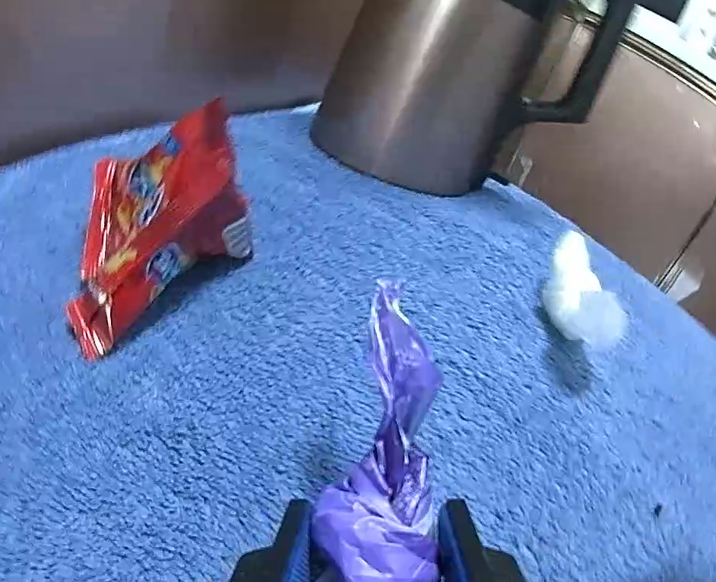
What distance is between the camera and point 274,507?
131 millimetres

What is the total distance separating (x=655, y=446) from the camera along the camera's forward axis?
0.203 metres

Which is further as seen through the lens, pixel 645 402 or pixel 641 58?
pixel 641 58

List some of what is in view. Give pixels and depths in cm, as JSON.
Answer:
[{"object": "black handle", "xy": [610, 40], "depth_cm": 30.3}, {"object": "white crumpled tissue", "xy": [579, 296], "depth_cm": 23.1}, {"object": "blue towel", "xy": [5, 448], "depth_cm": 11.6}, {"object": "twisted purple plastic bag", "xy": [385, 486], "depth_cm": 11.3}, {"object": "red snack packet", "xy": [157, 220], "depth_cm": 17.2}]

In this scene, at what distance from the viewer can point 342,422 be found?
16.5 centimetres

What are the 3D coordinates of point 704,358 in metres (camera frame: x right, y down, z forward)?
(0.290, 0.041, 0.312)

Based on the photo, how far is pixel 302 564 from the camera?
89 mm

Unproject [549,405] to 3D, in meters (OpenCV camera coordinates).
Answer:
(0.091, 0.052, 0.205)

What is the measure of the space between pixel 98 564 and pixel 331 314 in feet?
0.468

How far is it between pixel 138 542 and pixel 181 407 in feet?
0.169

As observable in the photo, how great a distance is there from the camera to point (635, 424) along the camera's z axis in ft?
0.697

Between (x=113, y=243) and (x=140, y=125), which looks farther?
(x=140, y=125)

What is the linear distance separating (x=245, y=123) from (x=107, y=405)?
305mm

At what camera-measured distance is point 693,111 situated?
2.445 feet

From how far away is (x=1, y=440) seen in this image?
0.385ft

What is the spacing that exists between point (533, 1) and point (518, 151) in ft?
2.643

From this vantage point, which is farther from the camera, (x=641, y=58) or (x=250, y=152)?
(x=641, y=58)

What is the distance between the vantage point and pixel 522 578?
7.5 centimetres
